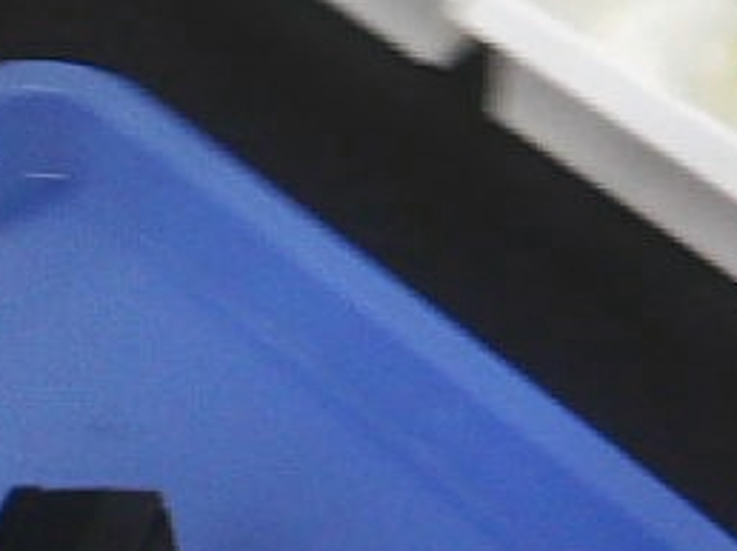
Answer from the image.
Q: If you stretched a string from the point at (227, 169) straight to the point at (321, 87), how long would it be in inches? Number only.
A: 4.3
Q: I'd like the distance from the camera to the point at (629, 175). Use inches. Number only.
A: 18.4
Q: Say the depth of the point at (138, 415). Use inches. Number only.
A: 16.6
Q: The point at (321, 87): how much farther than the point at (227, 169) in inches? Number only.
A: 3.9
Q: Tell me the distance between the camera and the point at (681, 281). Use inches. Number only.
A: 19.2
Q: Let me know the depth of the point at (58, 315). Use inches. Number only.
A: 17.5
